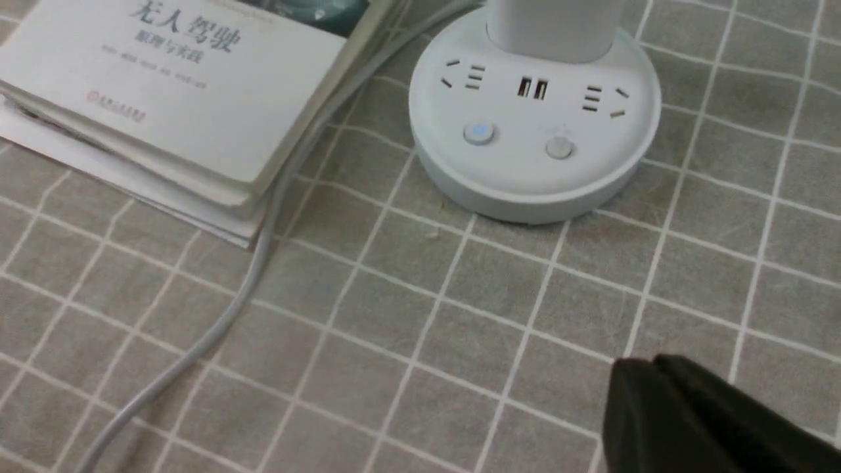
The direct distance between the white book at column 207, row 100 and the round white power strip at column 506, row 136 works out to 6.3 inches.
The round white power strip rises 1.3 inches from the table.
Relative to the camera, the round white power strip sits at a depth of 12.2 inches.
